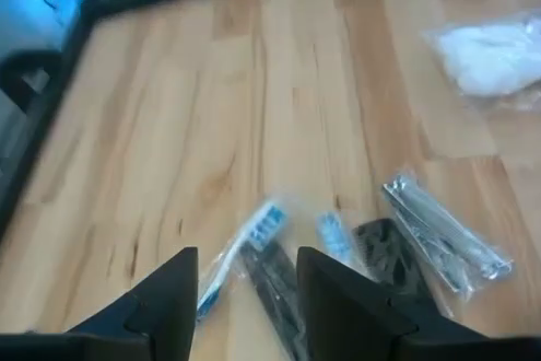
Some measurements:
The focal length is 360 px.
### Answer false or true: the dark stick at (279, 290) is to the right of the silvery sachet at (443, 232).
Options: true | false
false

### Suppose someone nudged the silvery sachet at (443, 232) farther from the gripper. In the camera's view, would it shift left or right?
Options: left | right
right

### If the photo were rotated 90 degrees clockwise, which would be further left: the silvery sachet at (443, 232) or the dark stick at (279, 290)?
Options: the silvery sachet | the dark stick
the dark stick

